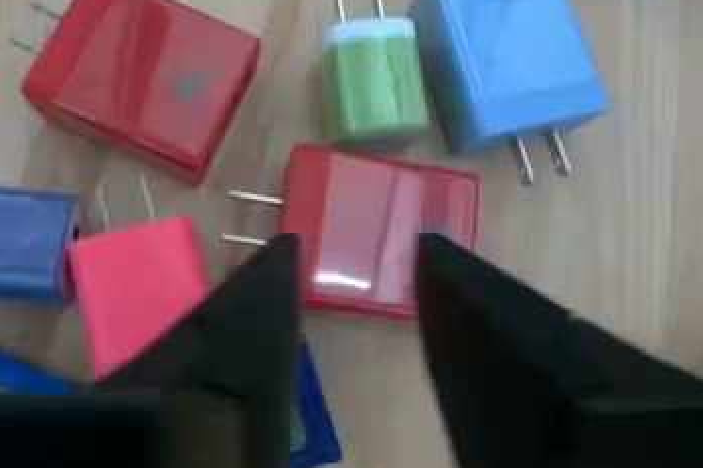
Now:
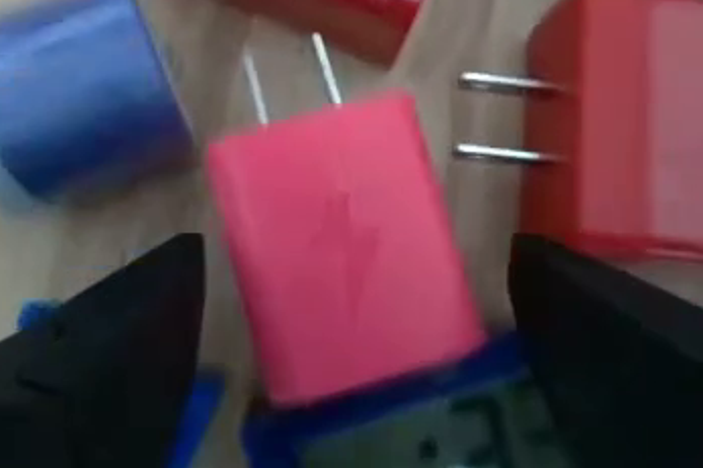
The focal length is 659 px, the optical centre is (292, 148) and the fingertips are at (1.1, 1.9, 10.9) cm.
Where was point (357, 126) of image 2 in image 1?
[158, 234]
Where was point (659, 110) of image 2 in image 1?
[328, 222]
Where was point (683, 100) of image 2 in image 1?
[342, 216]
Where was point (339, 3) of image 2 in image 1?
[158, 155]
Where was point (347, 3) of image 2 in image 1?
[162, 156]
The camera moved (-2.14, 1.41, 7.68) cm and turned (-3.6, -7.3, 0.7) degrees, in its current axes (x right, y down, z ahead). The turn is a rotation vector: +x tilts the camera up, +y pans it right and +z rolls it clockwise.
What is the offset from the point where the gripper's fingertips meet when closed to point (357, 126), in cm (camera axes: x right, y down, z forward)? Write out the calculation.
Same point in image 1: (158, 234)
Lens distortion: small
Without the rotation = (158, 234) rotated by (3.6, 7.3, -0.7) degrees = (245, 192)
Shift in x = 245 - 357 = -112 px
Pixels from centre = 245 - 292 = -47 px
Depth = (focal length · move right - pixels from centre · move ahead) / shift = (659 · (-2.14) - (-47) · 7.68) / (-112) = (-1410.26 - (-360.96)) / (-112) = -1049.3 / (-112) = 9.4 cm
Right of the camera = (x - centre x) · depth / focal length = (357 - 292) · 9.4 / 659 = 0.9 cm
Down from the camera = (y - centre y) · depth / focal length = (126 - 148) · 9.4 / 659 = -0.3 cm
From the fingertips = (right, down, depth) - fingertips = (0.9, -0.3, 9.4) - (1.1, 1.9, 10.9) = (-0.2, -2.2, -1.5) cm
Is that point where the fingertips would close? no
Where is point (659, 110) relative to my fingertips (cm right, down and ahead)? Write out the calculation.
Same point in image 1: (328, 222)
Lens distortion: small
Without the rotation = (328, 222) rotated by (3.6, 7.3, -0.7) degrees = (414, 180)
Shift in x = 414 - 659 = -245 px
Pixels from centre = 414 - 292 = 122 px
Depth = (focal length · move right - pixels from centre · move ahead) / shift = (659 · (-2.14) - 122 · 7.68) / (-245) = (-1410.26 - 936.96) / (-245) = -2347.22 / (-245) = 9.6 cm
Right of the camera = (x - centre x) · depth / focal length = (659 - 292) · 9.6 / 659 = 5.3 cm
Down from the camera = (y - centre y) · depth / focal length = (110 - 148) · 9.6 / 659 = -0.6 cm
From the fingertips = (right, down, depth) - fingertips = (5.3, -0.6, 9.6) - (1.1, 1.9, 10.9) = (4.2, -2.5, -1.3) cm
Is that point where the fingertips would close? no
